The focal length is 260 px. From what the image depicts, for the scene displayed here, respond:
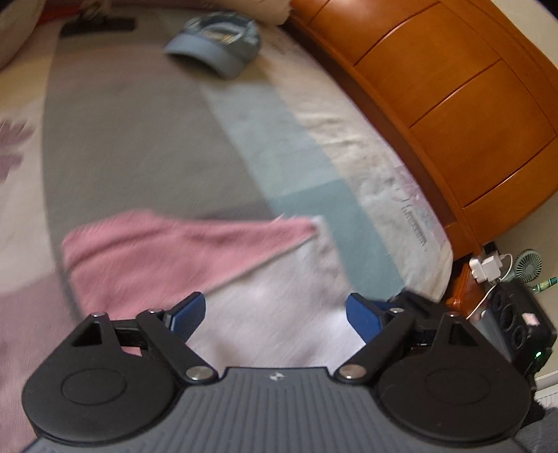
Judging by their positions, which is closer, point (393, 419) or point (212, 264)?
point (393, 419)

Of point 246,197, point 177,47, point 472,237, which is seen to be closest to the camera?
point 246,197

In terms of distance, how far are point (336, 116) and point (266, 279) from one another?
44.2 cm

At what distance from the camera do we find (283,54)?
57.3 centimetres

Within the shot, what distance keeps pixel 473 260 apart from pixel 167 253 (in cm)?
70.3

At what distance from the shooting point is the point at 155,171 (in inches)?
9.69

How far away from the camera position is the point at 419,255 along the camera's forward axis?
44.1 cm

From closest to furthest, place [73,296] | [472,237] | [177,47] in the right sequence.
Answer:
[73,296]
[177,47]
[472,237]

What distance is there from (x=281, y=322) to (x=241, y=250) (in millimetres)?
78

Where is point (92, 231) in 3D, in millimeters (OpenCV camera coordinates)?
(-158, -3, 182)

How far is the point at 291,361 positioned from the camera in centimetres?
21.6

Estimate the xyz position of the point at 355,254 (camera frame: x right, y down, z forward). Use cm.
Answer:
(10.9, 2.6, 34.6)

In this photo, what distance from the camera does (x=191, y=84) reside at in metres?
0.337

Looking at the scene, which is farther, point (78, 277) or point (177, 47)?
point (177, 47)

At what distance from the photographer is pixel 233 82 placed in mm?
394

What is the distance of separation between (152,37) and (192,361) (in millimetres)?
542

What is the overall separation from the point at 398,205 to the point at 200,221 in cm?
39.3

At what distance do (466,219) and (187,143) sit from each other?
0.646 meters

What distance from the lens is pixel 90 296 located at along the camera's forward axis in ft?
0.516

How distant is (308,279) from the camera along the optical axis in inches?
10.52

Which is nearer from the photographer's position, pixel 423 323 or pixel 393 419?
pixel 393 419

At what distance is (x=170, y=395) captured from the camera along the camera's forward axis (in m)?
0.050

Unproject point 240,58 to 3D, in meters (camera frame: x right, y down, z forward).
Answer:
(-0.070, -0.346, 0.418)
